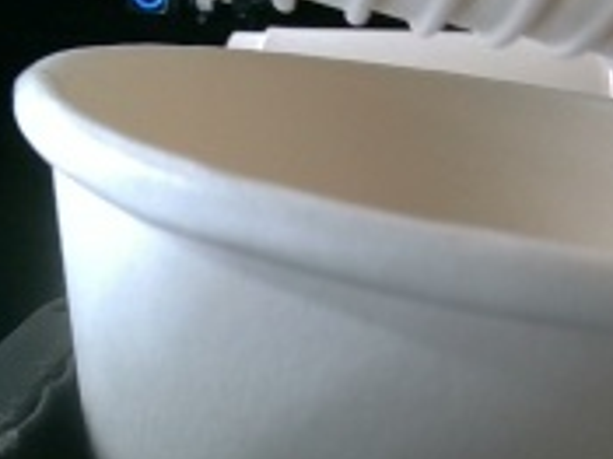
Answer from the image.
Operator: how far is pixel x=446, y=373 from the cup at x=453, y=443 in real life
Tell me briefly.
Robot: Roughly 0.6 cm in a straight line.
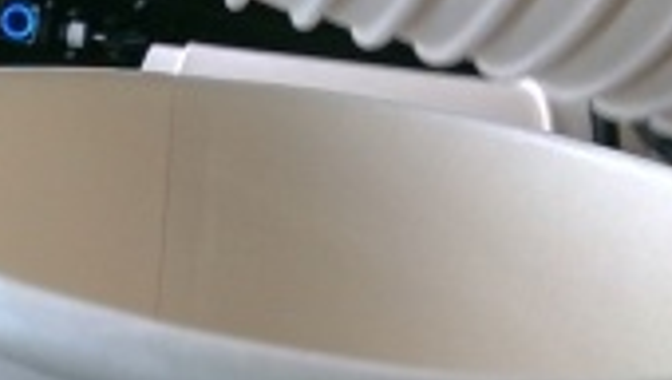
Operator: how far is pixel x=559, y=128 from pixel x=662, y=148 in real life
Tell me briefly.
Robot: Roughly 3.3 cm in a straight line.
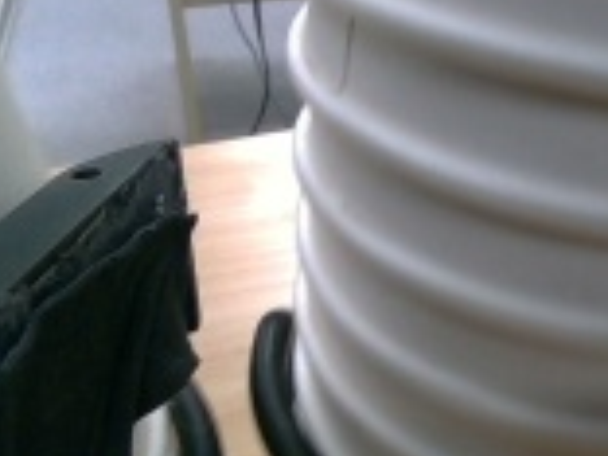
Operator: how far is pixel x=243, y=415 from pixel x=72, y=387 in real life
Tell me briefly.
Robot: Roughly 23.9 cm in a straight line.
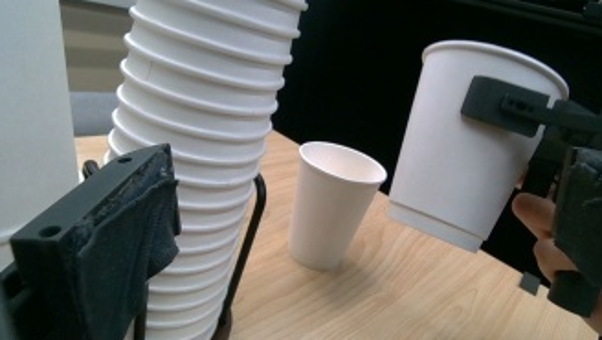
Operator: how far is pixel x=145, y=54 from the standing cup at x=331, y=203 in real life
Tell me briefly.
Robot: Roughly 22.3 cm in a straight line.
